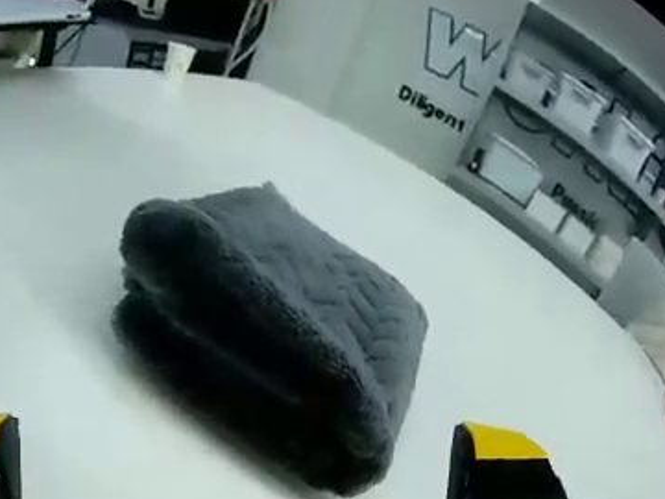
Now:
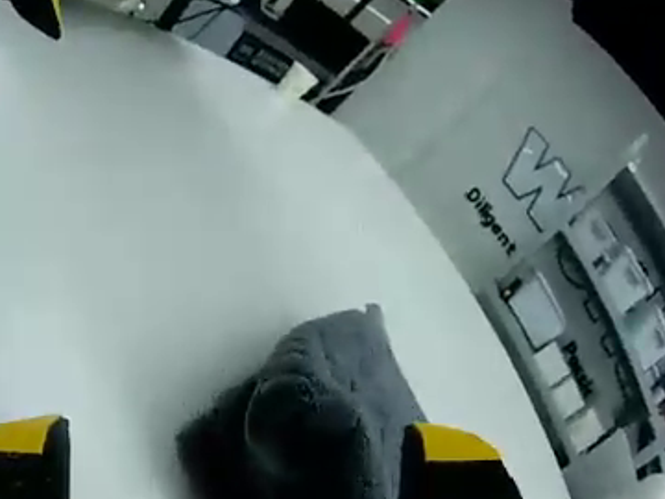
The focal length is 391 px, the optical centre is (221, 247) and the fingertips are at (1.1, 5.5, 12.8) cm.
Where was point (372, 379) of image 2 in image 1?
[263, 221]
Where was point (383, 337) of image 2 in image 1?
[280, 199]
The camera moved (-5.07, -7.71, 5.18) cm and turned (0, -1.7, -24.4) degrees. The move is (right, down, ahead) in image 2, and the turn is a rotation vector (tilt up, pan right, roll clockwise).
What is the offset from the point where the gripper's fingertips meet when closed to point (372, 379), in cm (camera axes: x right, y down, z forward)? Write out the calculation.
In image 1: (263, 221)
Lens distortion: too large to triangulate
Depth by eye ≈ 22.2 cm
Right of the camera ≈ 9.4 cm
Down from the camera ≈ 8.3 cm
From the fingertips = (right, down, depth) − fingertips = (9.4, 8.3, 22.2) − (1.1, 5.5, 12.8) = (8.3, 2.8, 9.4) cm
If I closed now, would that point be between the fingertips? no
